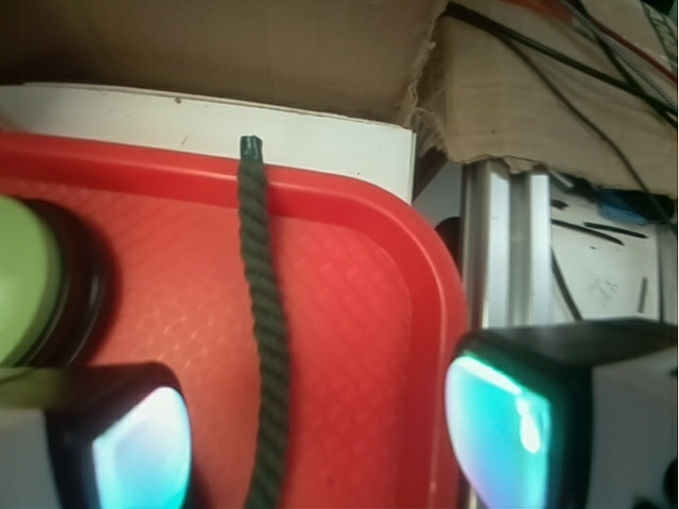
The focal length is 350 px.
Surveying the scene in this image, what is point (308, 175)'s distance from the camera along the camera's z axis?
0.503 feet

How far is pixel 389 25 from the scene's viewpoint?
15.5 cm

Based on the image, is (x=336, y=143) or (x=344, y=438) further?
(x=336, y=143)

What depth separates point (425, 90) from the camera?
17.9 centimetres

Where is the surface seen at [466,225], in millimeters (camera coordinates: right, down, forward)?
(67, -16, 163)

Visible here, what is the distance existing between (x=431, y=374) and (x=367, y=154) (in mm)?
111

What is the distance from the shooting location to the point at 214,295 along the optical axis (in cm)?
15.2

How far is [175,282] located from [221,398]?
0.053 metres

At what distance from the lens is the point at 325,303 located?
6.07 inches

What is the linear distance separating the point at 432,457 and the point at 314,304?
7.4 cm

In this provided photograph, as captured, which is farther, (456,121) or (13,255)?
(456,121)

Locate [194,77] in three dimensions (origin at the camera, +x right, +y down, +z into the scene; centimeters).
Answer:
(-7.0, -9.9, 18.5)

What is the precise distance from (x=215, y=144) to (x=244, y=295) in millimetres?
81

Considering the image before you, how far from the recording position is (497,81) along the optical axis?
169mm

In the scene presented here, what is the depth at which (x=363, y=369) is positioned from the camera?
14.7cm

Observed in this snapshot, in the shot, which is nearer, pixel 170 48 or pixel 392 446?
pixel 392 446

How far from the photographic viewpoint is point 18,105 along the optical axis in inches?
6.87

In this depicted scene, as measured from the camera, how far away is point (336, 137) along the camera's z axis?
18.3 centimetres

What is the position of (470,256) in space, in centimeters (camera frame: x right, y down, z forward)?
(6.7, -0.2, 15.7)

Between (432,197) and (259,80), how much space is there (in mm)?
111

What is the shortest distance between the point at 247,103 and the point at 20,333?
0.146 metres
